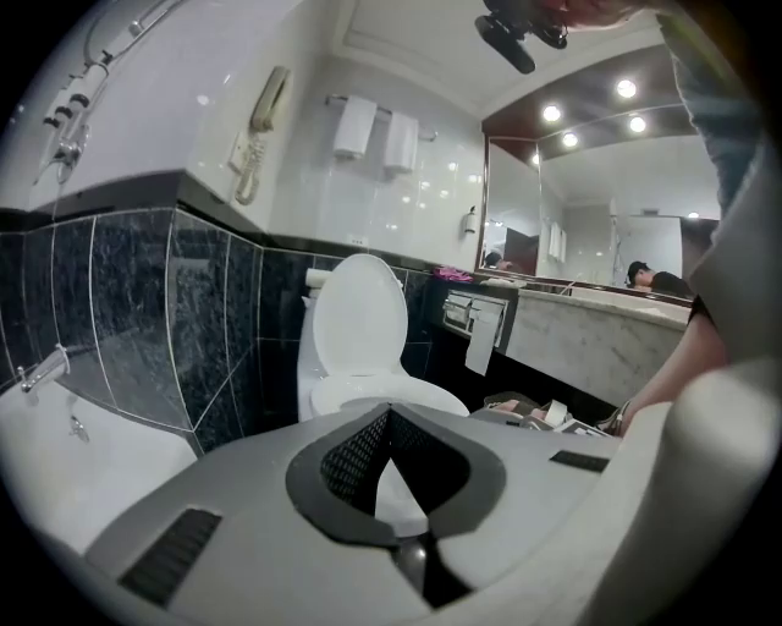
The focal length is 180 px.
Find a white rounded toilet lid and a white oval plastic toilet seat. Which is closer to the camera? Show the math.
White rounded toilet lid: pixel (359, 324), depth ≈ 66.4 cm
White oval plastic toilet seat: pixel (332, 391), depth ≈ 52.0 cm
Depths: 52.0 < 66.4
Closer: white oval plastic toilet seat
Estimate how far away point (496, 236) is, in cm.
108.1
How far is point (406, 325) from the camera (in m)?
0.73
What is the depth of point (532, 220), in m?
1.19
